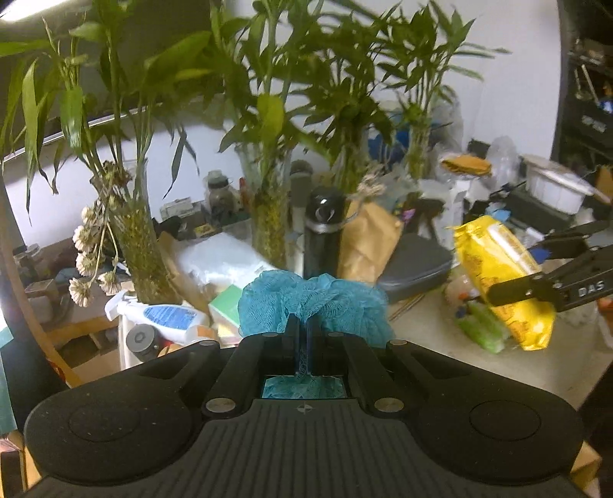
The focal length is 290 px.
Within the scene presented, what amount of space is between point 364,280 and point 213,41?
0.496 m

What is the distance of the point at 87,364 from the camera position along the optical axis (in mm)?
633

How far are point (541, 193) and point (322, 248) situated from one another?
0.681m

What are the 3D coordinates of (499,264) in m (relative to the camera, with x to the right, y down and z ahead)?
(0.158, 0.008, 0.190)

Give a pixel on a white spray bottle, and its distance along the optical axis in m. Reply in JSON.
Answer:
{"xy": [165, 318], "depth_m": 0.454}

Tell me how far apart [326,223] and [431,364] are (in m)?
0.351

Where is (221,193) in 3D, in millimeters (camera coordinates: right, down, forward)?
(-253, -190, 838)

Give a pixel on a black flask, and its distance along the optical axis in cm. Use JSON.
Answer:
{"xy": [321, 229], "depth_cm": 42.3}

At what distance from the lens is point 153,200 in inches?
35.66

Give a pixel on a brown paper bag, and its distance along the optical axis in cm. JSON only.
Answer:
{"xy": [367, 241], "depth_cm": 53.5}

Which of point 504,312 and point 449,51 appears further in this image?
point 449,51

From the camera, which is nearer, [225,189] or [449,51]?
[449,51]

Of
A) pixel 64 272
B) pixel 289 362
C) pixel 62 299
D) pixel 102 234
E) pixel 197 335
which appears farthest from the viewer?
pixel 64 272

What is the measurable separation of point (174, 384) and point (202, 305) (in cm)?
43.5

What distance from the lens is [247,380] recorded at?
69 mm

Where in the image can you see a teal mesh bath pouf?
[314, 302]

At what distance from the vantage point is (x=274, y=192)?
0.504m

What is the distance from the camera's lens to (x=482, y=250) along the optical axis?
7.79 inches

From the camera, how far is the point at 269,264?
0.505 m

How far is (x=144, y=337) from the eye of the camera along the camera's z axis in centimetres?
41.0

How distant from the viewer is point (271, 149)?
1.488ft
